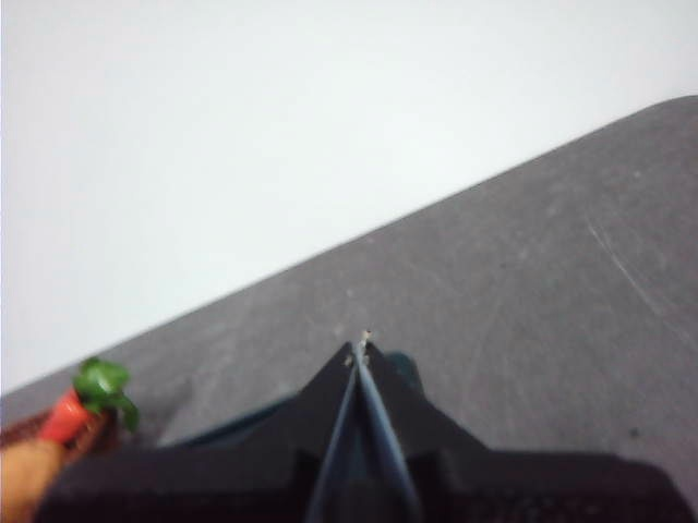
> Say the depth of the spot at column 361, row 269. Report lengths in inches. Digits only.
26.2
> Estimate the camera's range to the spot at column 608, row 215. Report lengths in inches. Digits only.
20.4
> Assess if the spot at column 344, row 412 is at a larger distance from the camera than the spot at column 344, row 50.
No
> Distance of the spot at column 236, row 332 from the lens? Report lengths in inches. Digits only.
25.7
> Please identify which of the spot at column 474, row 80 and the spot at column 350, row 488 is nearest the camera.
spot at column 350, row 488
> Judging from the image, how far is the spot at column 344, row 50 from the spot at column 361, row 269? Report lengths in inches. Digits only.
11.7
